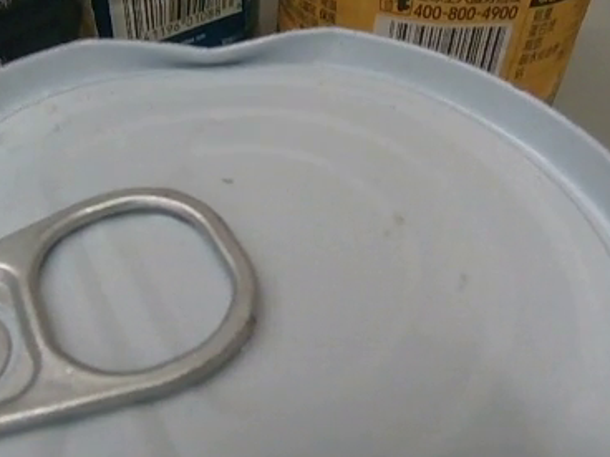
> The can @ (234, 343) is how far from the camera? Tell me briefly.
The can @ (234, 343) has a depth from the camera of 7.5 cm.
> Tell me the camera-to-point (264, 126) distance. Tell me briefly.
The range from the camera to point (264, 126) is 9.8 cm.
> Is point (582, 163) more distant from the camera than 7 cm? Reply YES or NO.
YES
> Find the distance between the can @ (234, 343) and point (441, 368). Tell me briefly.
The Euclidean distance from the can @ (234, 343) to point (441, 368) measures 2.4 cm.
